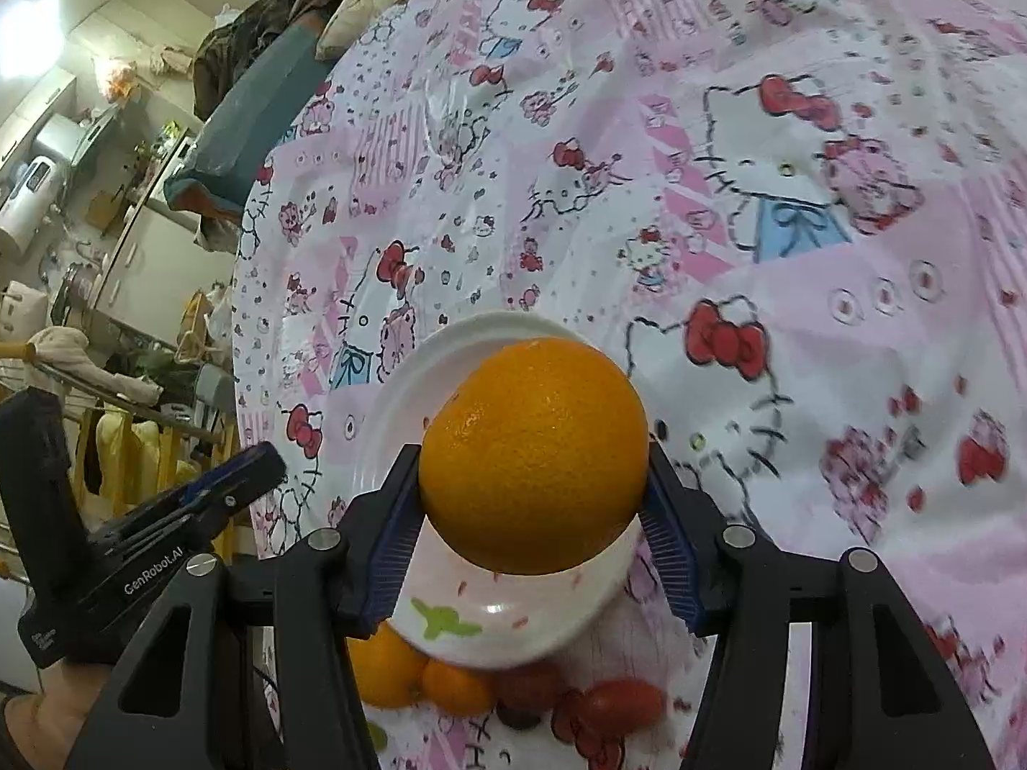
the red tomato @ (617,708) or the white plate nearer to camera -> red tomato
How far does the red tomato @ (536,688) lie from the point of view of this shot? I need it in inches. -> 6.6
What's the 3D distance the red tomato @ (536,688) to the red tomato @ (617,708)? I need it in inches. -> 1.8
